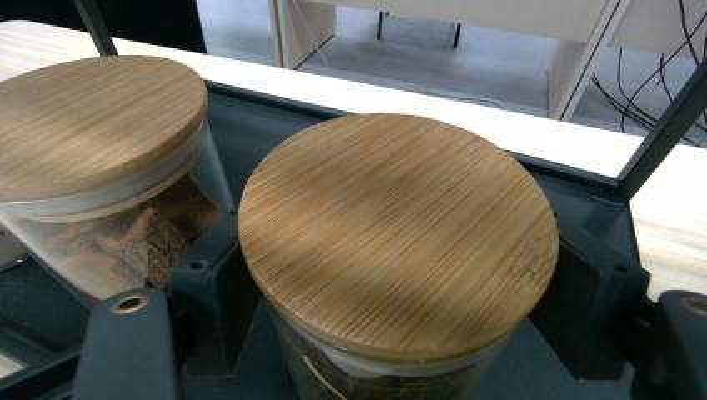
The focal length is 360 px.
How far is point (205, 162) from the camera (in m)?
0.114
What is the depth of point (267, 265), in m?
0.058
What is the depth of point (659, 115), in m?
1.486
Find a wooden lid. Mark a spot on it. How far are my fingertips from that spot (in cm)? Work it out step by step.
Where the fingertips would meet: pixel (381, 221), depth ≈ 11.2 cm
Wooden lid: pixel (396, 220), depth ≈ 6.4 cm
Forward = object depth - fingertip depth = 6.4 - 11.2 = -4.8 cm
Right of the fingertips ≈ -0.1 cm
Down from the fingertips ≈ -0.3 cm
Distance = sqrt(forward^2 + right^2 + down^2) = sqrt((-4.8)^2 + (-0.1)^2 + (-0.3)^2) = 4.8 cm
